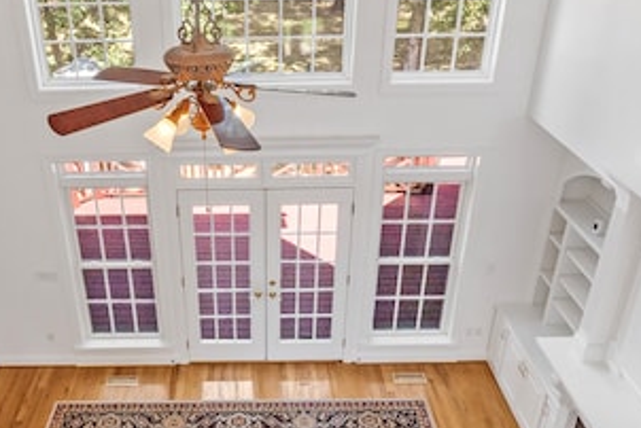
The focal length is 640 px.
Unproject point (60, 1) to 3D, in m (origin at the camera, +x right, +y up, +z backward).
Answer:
(-2.24, 1.82, -5.42)

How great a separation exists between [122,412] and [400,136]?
3789 mm

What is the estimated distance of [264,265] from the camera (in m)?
6.49

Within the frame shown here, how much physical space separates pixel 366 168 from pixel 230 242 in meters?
1.53

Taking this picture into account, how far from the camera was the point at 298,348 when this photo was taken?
6938 mm

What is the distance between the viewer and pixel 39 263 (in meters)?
6.16

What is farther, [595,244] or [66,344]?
[66,344]

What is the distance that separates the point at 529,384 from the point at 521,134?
2.29m

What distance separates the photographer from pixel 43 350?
6.61 m

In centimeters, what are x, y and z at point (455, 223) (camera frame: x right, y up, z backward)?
(130, -11, -662)

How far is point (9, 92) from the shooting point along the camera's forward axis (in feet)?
17.9

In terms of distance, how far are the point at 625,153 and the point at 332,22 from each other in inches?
102

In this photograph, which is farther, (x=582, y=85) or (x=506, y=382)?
(x=506, y=382)

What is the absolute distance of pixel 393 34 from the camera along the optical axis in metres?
5.72

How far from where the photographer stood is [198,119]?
2965 millimetres

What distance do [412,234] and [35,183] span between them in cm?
389

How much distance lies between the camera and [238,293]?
6.69 meters

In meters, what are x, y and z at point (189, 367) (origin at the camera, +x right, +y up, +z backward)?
(-1.43, -1.68, -6.82)

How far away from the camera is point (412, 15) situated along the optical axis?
577 centimetres

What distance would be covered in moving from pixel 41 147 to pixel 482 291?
15.0 ft

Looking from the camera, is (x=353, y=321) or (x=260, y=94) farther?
(x=353, y=321)
